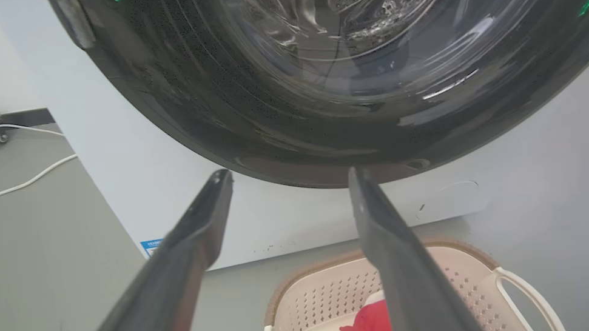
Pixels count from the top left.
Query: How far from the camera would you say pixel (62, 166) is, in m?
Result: Depth: 0.761 m.
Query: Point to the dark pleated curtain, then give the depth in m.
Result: I can't answer that: there isn't a dark pleated curtain in the photo.
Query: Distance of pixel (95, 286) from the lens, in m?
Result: Estimated at 0.523 m.
